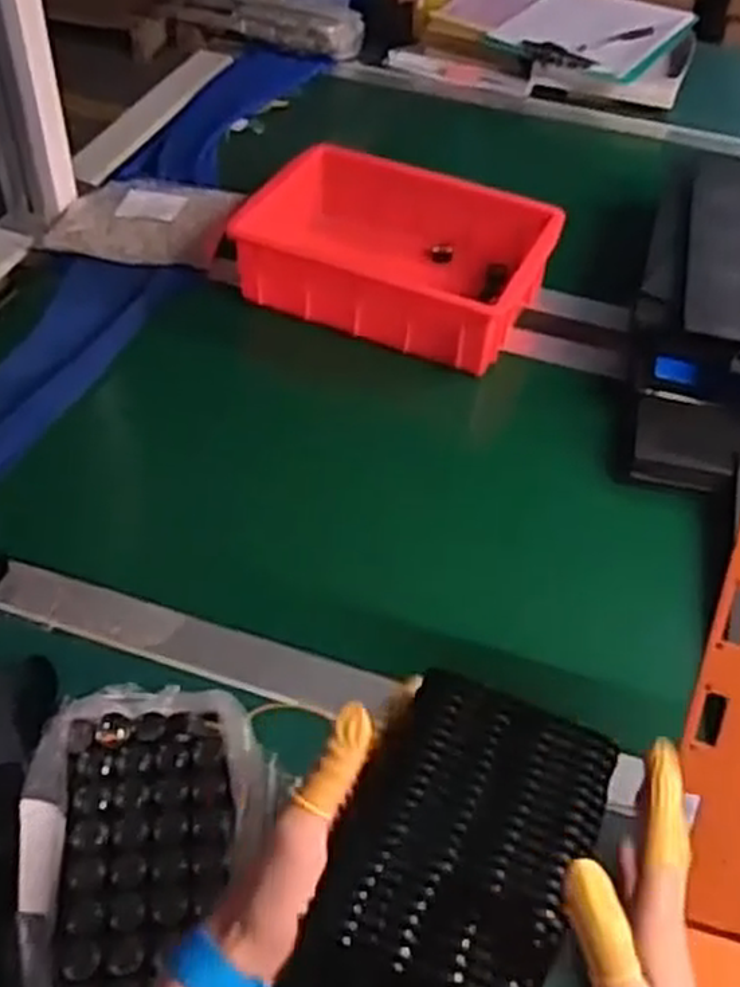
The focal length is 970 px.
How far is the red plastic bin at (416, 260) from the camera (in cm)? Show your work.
Edges: (238, 207), (532, 301)
True size ≈ 32.5 cm
Size in the image = √((532 - 238)² + (301 - 207)²) = 309 px
Depth = focal length · true size / size in the image = 970 · 32.5 / 309 = 102.0 cm
